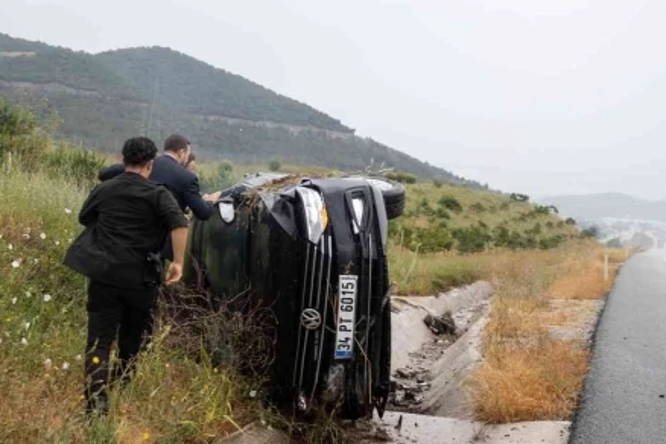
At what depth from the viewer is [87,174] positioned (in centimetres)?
1348

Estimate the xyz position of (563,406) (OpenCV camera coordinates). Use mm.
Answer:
(1843, 1478, 7159)

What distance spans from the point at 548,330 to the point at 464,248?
841 inches

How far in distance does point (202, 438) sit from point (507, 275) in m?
15.1

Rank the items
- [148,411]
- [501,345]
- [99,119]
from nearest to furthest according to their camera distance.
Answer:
[148,411] → [501,345] → [99,119]

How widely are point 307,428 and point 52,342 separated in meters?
1.86

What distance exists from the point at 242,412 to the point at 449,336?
7.52 metres

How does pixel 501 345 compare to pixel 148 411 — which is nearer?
pixel 148 411

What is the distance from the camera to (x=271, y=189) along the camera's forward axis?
6.83 m

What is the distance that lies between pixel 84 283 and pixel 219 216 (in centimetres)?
147

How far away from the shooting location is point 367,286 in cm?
617

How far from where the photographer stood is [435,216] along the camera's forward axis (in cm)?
4621

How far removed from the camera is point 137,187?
543 centimetres

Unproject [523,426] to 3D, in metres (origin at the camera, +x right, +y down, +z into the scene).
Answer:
(1.45, 1.55, 6.80)

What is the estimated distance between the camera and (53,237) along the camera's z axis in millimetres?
8184

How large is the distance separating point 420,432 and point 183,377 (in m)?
2.00

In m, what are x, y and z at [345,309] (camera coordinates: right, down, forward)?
(0.09, 0.59, 6.08)

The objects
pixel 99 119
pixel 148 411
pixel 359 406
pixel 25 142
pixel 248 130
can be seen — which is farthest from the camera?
pixel 248 130

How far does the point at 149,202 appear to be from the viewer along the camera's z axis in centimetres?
543

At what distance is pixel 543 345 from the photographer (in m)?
9.10

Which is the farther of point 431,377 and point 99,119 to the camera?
point 99,119

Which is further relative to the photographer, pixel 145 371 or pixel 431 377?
pixel 431 377

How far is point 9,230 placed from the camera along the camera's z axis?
7.86 metres
